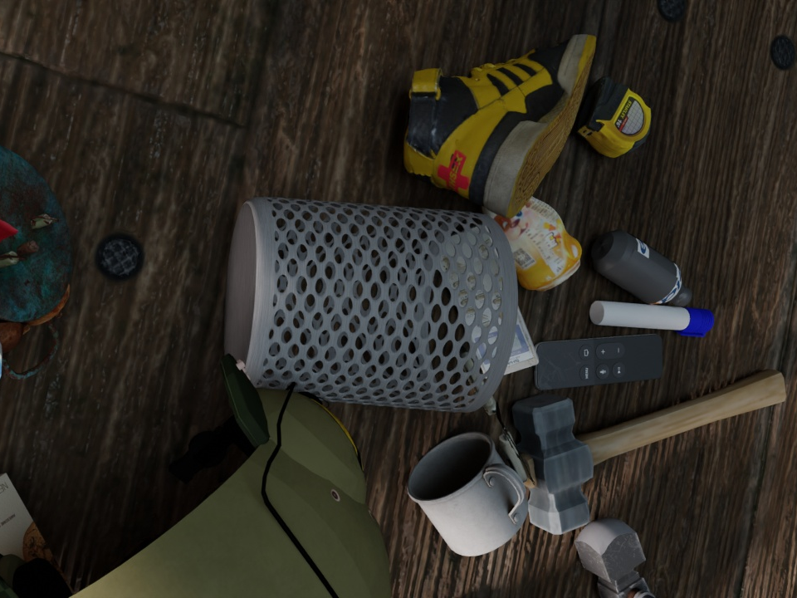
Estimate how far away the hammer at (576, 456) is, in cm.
74.4
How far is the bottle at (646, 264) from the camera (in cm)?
72.9
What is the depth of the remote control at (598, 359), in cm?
73.7
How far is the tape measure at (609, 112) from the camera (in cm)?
71.6
